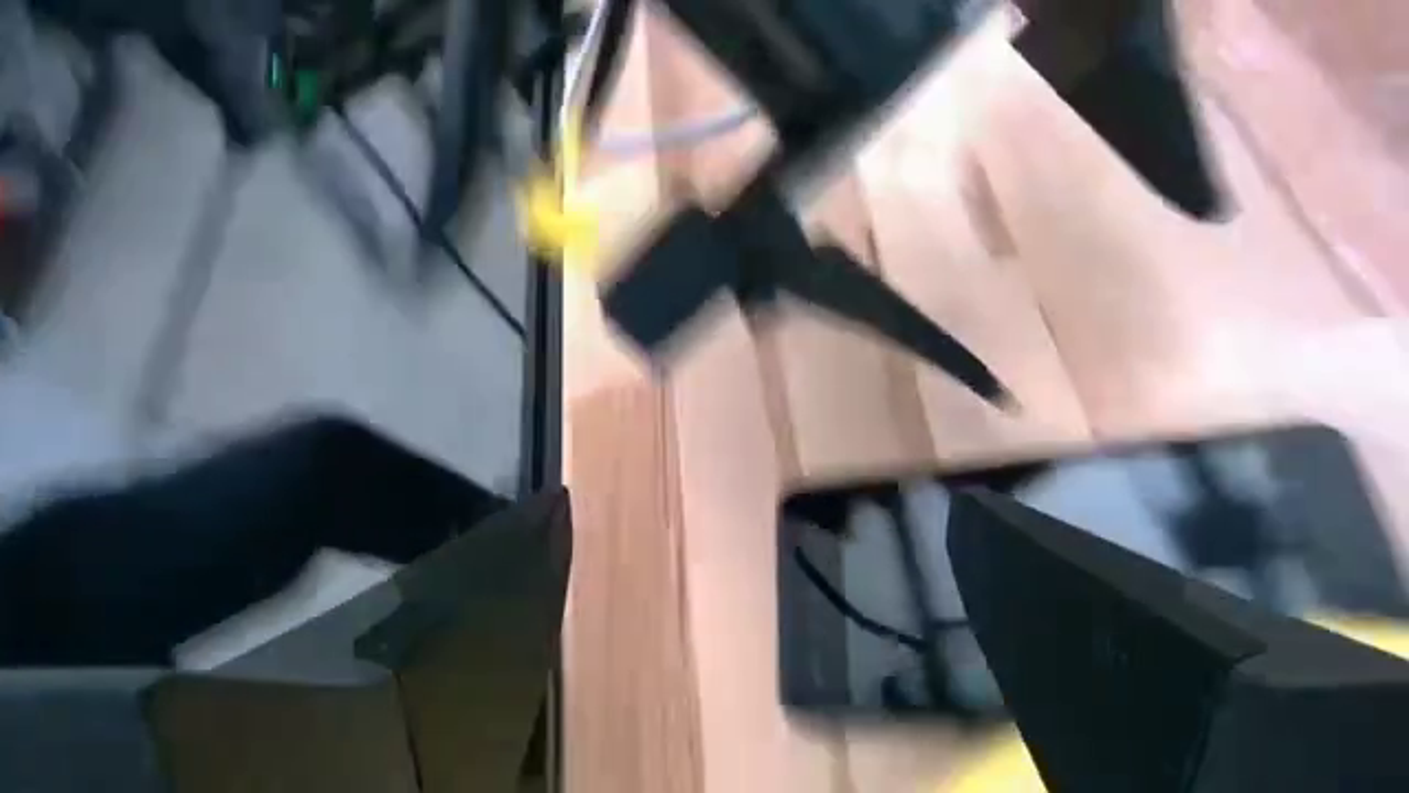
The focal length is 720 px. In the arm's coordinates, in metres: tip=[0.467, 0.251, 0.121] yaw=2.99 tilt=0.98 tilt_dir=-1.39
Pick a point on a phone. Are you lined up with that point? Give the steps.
Phone: at (1244, 507)
Spot straight below the gripper: (926, 664)
Gap right in the image ≈ 0.089 m
Gap up in the image ≈ 0.033 m
Image right, in the arm's axes = (cos(yaw), sin(yaw)) = (cos(2.99), sin(2.99)) = (-0.989, 0.151)
Image up, in the arm's axes = (-sin(yaw), cos(yaw)) = (-0.151, -0.989)
Move = gap right × image right + gap up × image up = 0.089 × (-0.989, 0.151) + 0.033 × (-0.151, -0.989) = (-0.093, -0.019) m
Target = tip + move = (0.467, 0.251) + (-0.093, -0.019) = (0.374, 0.232) m
Distance to move = √((-0.093)² + (-0.019)²) = 0.095 m
Lined up (within 0.02 m)? 0.095 ≥ 0.02, so no
